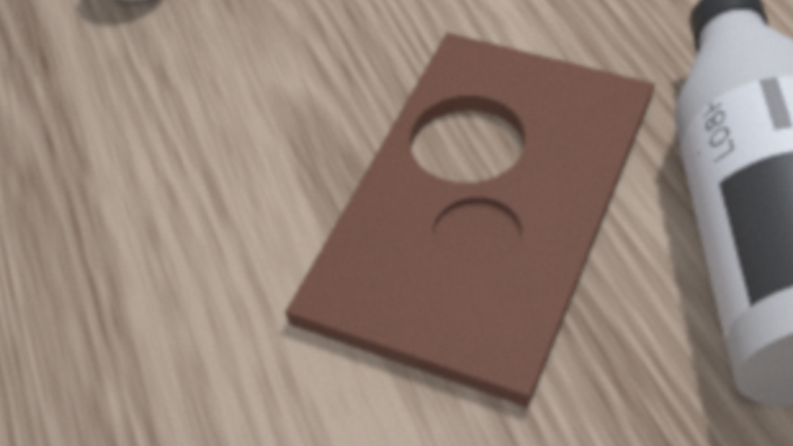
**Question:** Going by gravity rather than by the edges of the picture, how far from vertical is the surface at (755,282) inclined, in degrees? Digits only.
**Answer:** 37

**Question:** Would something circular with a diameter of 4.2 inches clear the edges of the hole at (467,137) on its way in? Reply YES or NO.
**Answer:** NO

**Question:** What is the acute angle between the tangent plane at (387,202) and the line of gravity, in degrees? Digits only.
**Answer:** 90

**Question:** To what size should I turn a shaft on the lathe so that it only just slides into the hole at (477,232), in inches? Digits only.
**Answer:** 1.4

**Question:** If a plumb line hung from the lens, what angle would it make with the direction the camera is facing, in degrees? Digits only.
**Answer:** 38

